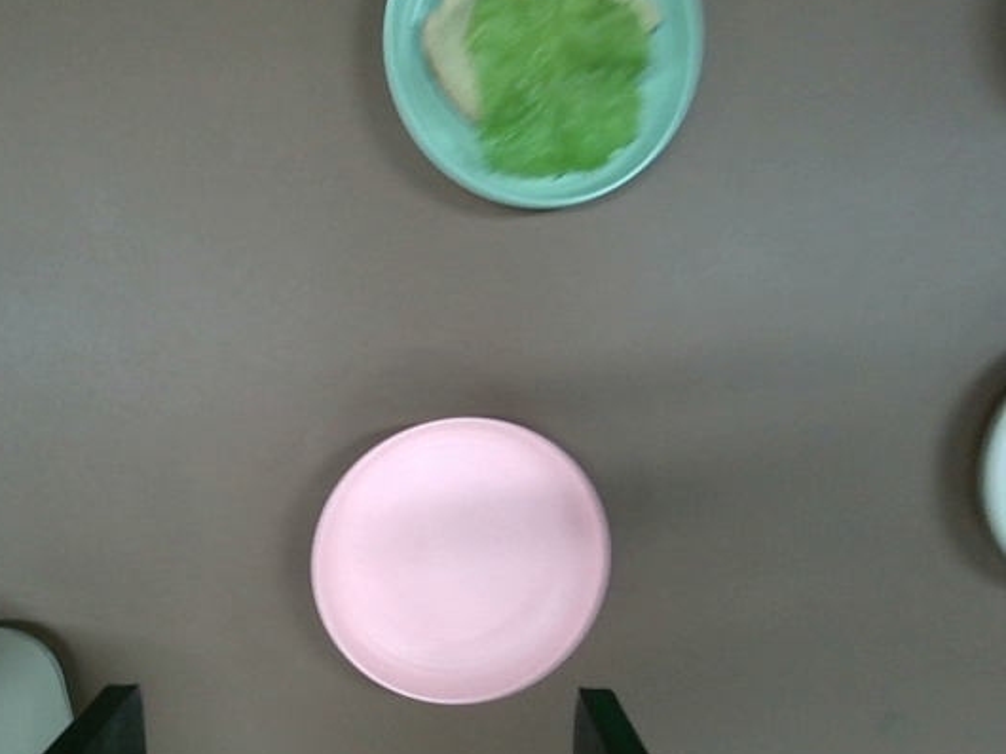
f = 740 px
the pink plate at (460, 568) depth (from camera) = 515 millimeters
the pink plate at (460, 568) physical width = 202 millimeters
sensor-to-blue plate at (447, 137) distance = 466 millimeters
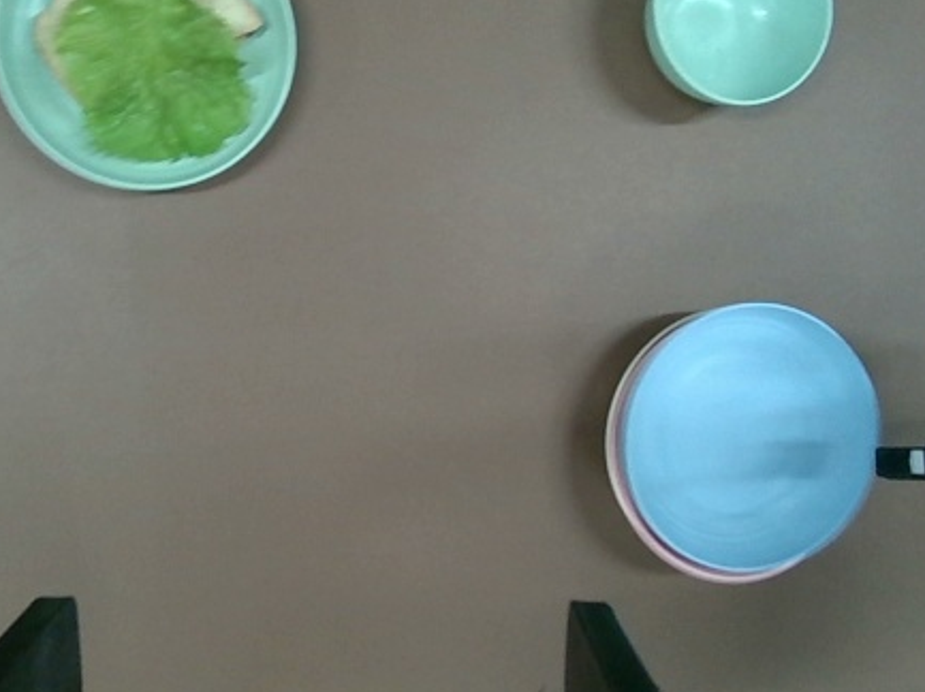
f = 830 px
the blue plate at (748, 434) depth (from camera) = 628 millimeters
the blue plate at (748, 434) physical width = 201 millimeters
